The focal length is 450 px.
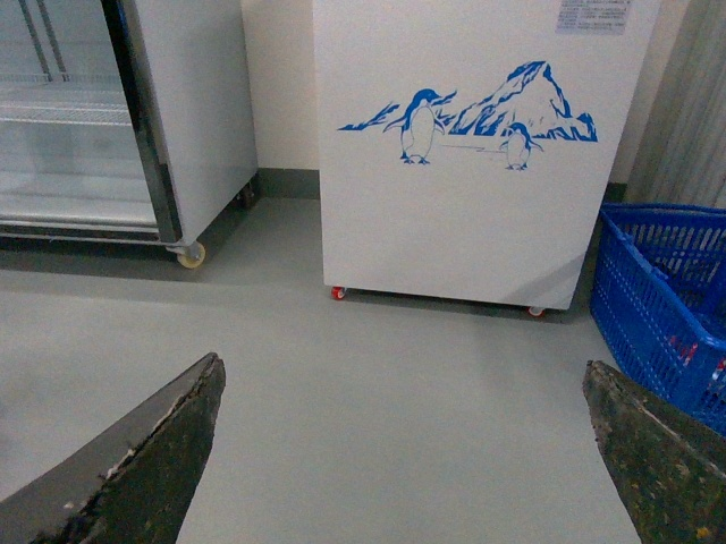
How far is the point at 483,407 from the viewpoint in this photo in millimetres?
761

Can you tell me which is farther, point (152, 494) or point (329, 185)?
point (329, 185)

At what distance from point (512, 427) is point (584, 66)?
570 mm

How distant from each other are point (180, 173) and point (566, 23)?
28.86 inches

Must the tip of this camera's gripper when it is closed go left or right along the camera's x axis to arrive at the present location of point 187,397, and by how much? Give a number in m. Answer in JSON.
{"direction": "left", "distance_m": 0.041}

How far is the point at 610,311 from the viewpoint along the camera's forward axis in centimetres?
82.0

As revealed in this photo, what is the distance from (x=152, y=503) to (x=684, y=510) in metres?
0.086

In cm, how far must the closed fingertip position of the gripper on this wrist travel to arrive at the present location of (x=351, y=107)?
72.1

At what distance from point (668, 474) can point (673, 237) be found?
101.9cm

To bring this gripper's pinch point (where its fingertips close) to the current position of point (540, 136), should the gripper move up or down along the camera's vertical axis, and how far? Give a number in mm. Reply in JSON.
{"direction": "up", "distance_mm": 251}

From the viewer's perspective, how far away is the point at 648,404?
8.2 cm

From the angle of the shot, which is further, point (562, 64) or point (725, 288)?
point (725, 288)

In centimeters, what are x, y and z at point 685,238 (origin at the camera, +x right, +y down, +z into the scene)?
(65.3, -8.0, 90.6)

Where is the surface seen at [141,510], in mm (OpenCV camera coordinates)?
(-35, 37, 71)

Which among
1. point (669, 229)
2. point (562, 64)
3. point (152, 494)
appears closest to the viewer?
point (152, 494)

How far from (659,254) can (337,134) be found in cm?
70.1

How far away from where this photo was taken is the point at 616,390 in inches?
3.48

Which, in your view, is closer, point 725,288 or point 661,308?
point 661,308

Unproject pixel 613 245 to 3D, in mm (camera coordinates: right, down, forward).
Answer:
(459, -60, 824)

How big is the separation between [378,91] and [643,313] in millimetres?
562

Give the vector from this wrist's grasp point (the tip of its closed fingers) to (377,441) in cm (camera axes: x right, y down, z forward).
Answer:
(1.4, 23.2, 59.9)

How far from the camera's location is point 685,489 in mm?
72

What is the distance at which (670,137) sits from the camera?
99.8 cm

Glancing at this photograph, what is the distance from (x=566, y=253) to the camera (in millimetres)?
834

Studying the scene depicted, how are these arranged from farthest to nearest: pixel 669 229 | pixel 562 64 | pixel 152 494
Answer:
pixel 669 229 → pixel 562 64 → pixel 152 494

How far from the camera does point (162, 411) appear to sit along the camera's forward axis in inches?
3.05

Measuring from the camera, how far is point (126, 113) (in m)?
0.926
